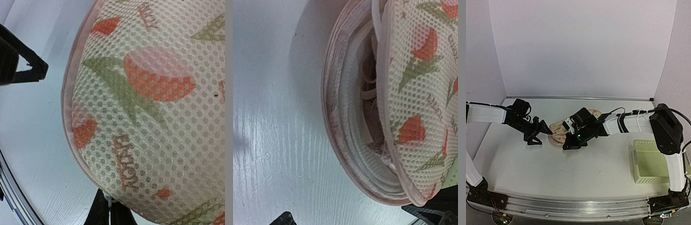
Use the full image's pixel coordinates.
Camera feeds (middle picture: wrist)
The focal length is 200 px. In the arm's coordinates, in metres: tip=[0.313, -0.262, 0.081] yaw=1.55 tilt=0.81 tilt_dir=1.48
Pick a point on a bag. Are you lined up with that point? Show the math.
Bag: pixel (444, 73)
Spot straight below the gripper: (296, 161)
Error right in the image ≈ 0.074 m
Error up in the image ≈ 0.063 m
Image right, in the arm's axes = (cos(yaw), sin(yaw)) = (cos(1.55), sin(1.55)) = (0.021, 1.000)
Image up, in the arm's axes = (-sin(yaw), cos(yaw)) = (-1.000, 0.021)
Move = error right × image right + error up × image up = 0.074 × (0.021, 1.000) + 0.063 × (-1.000, 0.021) = (-0.061, 0.075) m
Target = tip + move = (0.313, -0.262) + (-0.061, 0.075) = (0.252, -0.187) m
Distance to move = √((-0.061)² + 0.075²) = 0.097 m
Lined up (within 0.02 m)? 0.097 ≥ 0.02, so no
